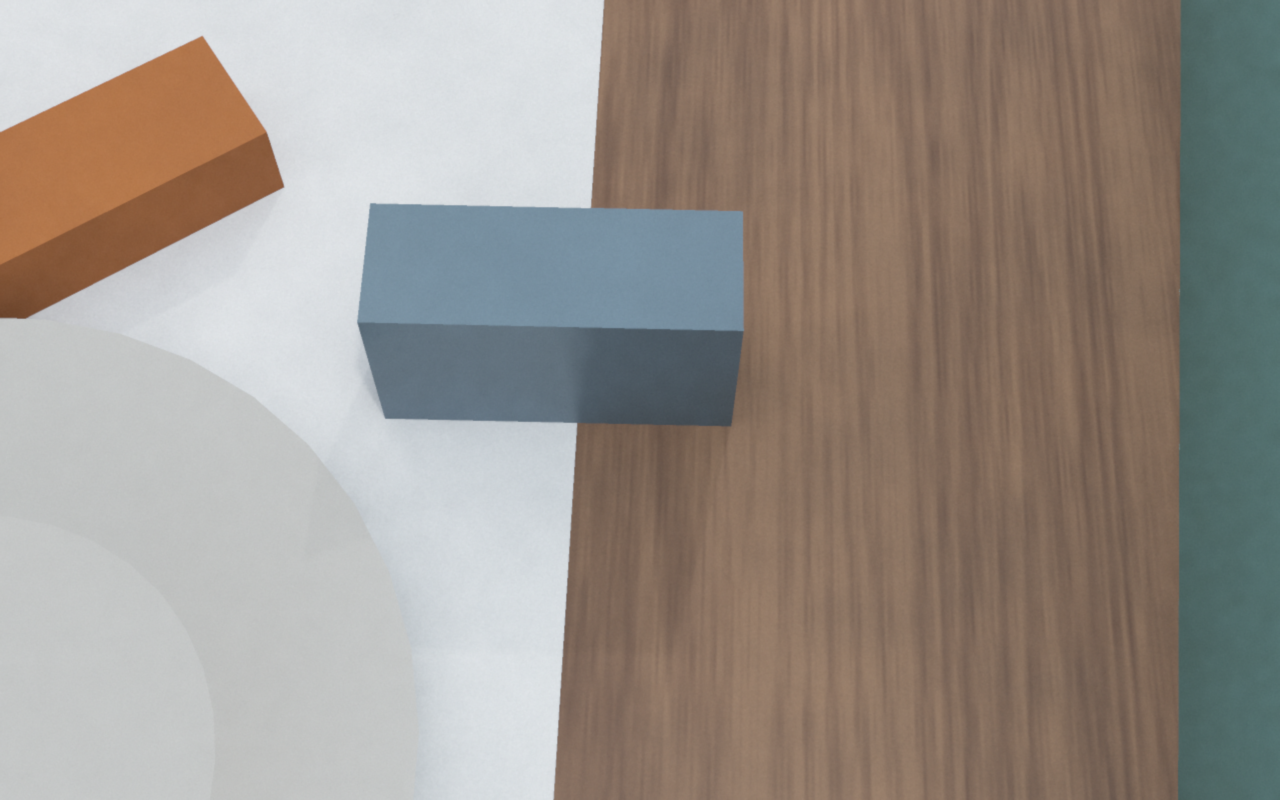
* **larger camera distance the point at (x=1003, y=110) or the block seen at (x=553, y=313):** point at (x=1003, y=110)
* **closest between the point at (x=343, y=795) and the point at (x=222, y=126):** point at (x=343, y=795)
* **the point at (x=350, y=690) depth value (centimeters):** 38.1
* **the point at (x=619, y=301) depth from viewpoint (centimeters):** 38.5
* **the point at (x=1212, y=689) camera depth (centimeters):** 37.0
